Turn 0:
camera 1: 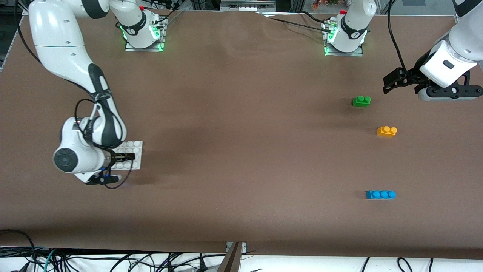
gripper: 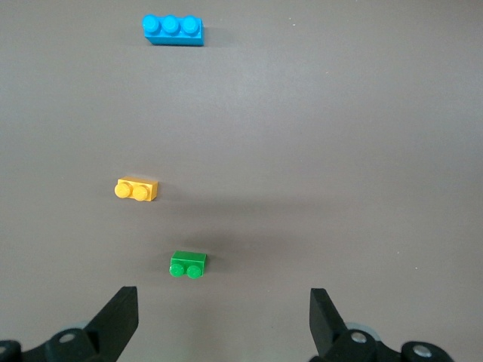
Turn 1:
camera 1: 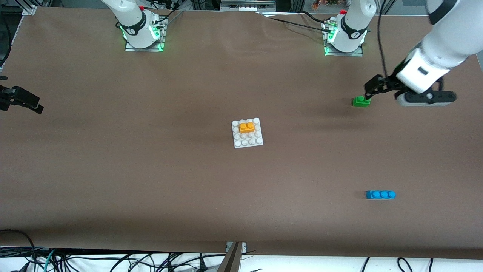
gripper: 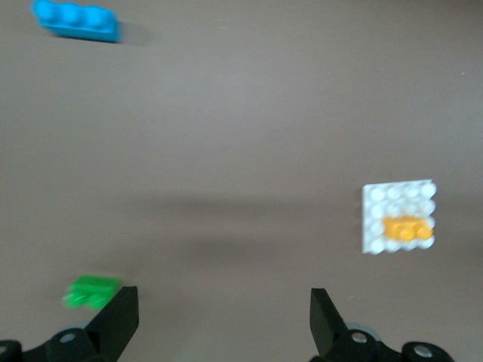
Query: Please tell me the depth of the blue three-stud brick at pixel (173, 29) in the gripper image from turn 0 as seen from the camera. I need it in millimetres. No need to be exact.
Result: 465
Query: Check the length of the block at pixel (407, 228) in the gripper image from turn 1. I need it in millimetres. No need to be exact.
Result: 78
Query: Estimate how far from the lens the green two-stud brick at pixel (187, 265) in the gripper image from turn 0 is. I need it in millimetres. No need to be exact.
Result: 542
